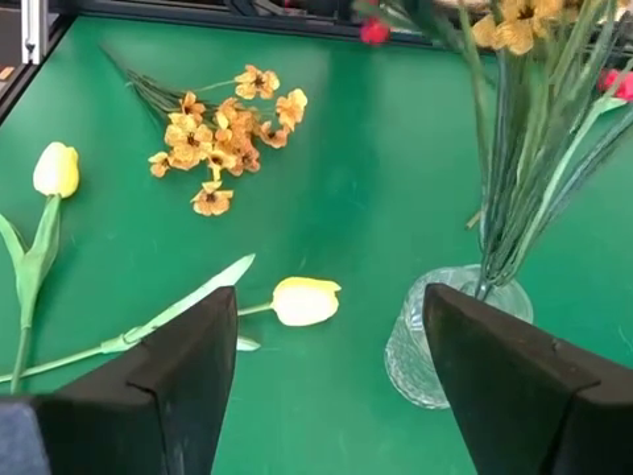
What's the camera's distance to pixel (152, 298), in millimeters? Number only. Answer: 305
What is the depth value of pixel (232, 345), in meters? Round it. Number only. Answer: 0.10
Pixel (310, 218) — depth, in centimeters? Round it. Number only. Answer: 37
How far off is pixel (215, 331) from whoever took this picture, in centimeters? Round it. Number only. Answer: 8
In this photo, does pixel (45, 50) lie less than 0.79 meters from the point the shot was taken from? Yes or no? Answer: yes
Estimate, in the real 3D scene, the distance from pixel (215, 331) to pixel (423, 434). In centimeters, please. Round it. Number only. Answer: 24
